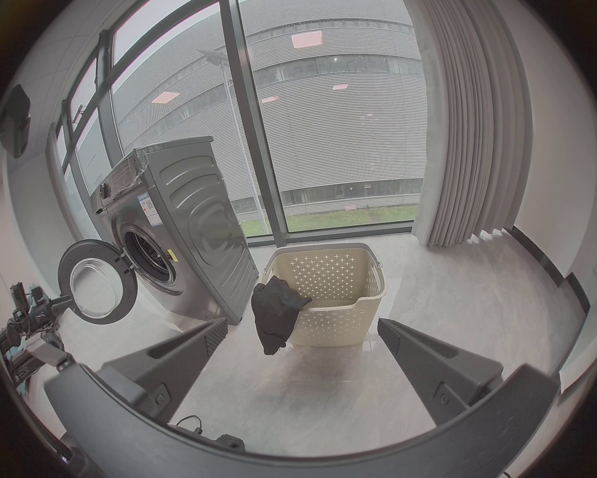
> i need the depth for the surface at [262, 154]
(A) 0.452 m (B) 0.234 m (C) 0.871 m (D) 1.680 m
C
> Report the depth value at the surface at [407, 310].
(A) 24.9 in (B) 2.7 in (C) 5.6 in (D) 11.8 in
A
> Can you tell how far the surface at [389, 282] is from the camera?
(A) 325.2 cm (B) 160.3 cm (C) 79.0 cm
C
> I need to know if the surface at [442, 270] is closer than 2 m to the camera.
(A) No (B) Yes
B
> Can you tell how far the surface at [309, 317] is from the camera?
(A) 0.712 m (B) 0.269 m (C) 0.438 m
C
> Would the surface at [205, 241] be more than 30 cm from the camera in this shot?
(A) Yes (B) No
A
